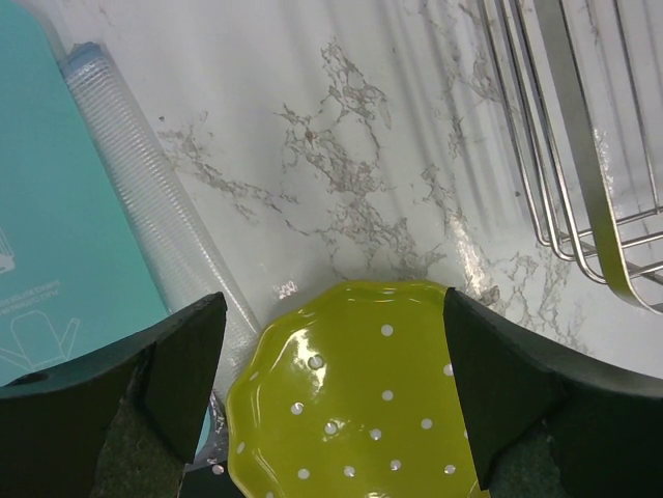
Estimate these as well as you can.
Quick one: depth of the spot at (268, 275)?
259mm
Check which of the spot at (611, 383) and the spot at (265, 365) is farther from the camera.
The spot at (265, 365)
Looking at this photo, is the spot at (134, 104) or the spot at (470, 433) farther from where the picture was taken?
The spot at (134, 104)
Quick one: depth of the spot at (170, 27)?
237mm
